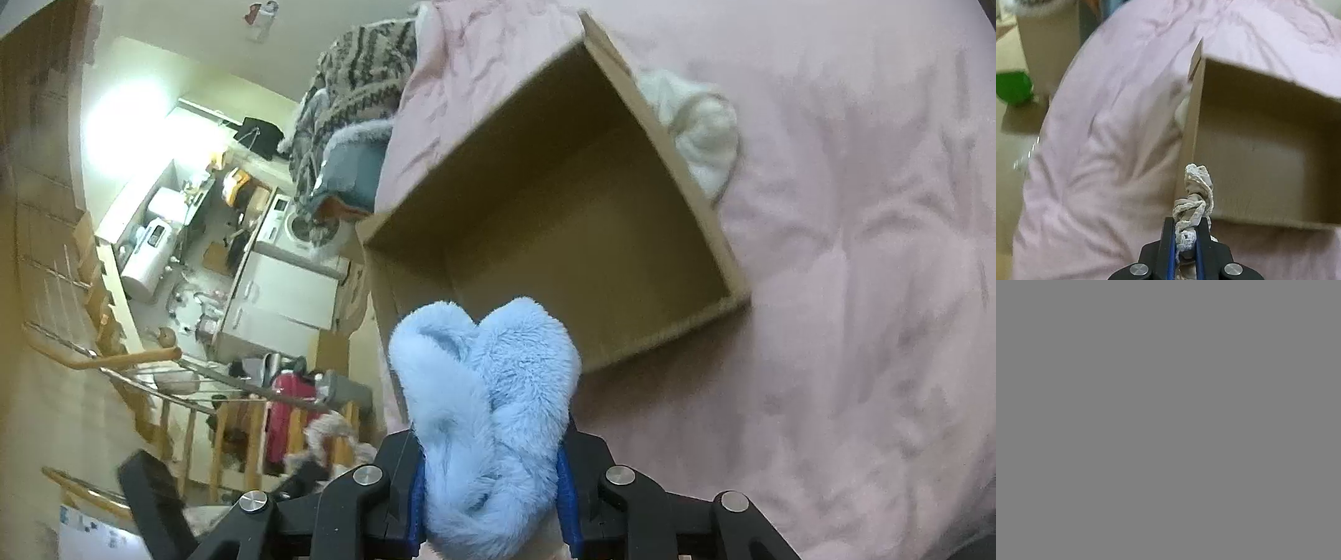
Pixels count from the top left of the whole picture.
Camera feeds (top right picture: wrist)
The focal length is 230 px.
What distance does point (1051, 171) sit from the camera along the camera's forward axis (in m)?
0.32

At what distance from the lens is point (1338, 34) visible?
3.294ft

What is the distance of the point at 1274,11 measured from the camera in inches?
42.58

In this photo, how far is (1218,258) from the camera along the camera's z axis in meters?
0.08

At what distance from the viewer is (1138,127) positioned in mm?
374

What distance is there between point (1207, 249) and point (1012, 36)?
231.8 cm

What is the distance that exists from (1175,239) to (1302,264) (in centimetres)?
27.3

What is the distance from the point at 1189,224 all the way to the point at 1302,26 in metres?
1.32

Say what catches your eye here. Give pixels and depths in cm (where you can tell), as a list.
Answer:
- pink duvet (1120, 140): 35.4 cm
- open cardboard box (1278, 147): 35.1 cm
- lace scrunchie (1193, 199)

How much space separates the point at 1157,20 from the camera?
22.69 inches

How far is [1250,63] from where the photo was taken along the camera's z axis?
59.9cm

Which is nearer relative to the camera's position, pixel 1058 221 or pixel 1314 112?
pixel 1058 221

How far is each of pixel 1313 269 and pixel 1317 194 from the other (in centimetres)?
13.2

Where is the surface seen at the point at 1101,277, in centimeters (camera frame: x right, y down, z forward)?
(-8.1, 15.6, 22.9)

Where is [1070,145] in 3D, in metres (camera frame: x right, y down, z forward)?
(-0.152, 0.006, 0.342)

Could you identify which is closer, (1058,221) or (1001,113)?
(1058,221)

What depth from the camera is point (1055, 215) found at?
0.919ft

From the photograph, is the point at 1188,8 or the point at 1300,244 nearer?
the point at 1300,244
